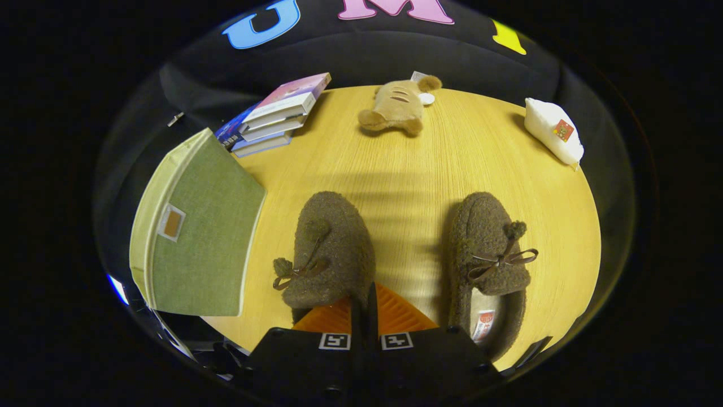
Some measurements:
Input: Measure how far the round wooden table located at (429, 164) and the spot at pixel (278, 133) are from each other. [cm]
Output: 31.9 centimetres.
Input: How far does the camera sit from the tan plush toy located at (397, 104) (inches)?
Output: 11.1 inches.
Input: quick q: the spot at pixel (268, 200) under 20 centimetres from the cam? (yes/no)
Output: No.
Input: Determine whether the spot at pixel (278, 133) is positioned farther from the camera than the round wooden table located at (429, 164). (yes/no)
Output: Yes.
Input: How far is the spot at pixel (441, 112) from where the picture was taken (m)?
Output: 0.344 metres.
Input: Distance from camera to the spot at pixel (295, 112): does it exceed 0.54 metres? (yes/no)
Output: No.
